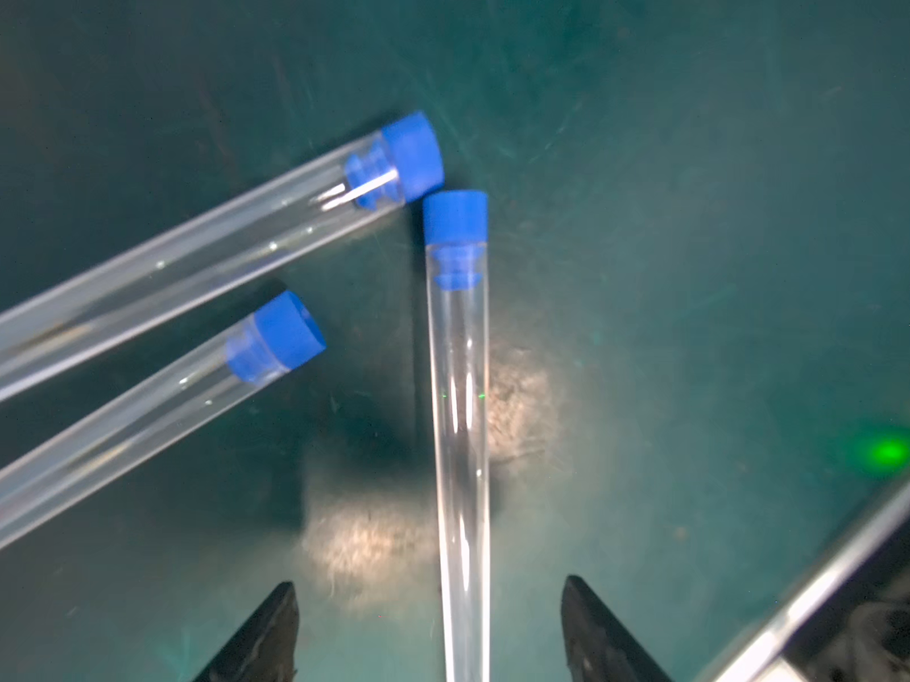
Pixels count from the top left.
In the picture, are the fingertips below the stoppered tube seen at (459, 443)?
yes
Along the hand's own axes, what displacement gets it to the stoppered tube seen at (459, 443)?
0.9 cm right, 1.4 cm up and 3.0 cm forward
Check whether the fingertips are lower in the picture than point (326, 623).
no
